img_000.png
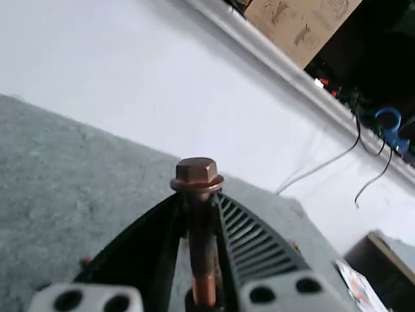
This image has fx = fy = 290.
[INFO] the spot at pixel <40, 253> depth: 0.24 m
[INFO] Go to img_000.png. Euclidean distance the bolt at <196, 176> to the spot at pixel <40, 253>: 0.19 m
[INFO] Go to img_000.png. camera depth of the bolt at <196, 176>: 0.12 m
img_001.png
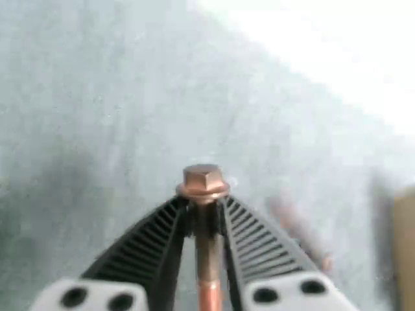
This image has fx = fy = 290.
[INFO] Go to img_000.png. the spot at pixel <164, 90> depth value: 0.48 m
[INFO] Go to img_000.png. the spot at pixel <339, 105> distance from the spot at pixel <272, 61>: 0.21 m
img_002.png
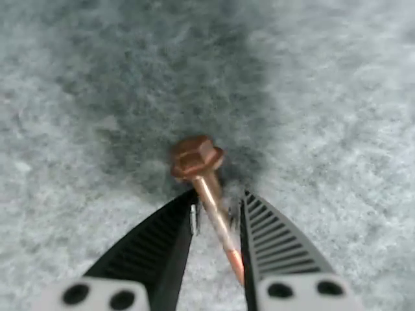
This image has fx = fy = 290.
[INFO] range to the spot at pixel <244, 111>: 0.12 m
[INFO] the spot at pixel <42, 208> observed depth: 0.12 m
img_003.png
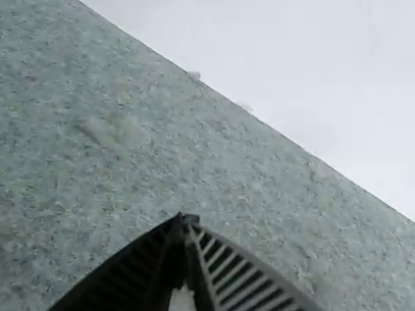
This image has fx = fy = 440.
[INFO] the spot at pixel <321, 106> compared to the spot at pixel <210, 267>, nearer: the spot at pixel <210, 267>
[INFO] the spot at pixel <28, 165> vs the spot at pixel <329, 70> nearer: the spot at pixel <28, 165>
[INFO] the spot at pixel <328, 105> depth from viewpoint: 0.46 m
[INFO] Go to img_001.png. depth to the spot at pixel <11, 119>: 0.19 m
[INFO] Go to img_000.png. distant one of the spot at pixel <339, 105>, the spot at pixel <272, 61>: the spot at pixel <339, 105>
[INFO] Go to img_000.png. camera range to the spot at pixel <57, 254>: 0.24 m
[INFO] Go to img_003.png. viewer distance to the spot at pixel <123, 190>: 0.29 m
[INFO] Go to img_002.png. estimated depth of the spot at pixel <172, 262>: 0.10 m
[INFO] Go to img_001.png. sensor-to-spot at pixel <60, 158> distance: 0.20 m
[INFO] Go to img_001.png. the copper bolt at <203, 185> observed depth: 0.11 m
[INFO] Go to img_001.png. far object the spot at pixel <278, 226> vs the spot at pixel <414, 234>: the spot at pixel <414, 234>
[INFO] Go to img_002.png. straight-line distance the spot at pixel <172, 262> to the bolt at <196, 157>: 0.04 m
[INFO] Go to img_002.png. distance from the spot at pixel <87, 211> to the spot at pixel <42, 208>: 0.02 m
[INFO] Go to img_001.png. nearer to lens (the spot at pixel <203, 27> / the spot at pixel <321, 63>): the spot at pixel <203, 27>
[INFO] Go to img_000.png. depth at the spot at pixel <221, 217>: 0.11 m
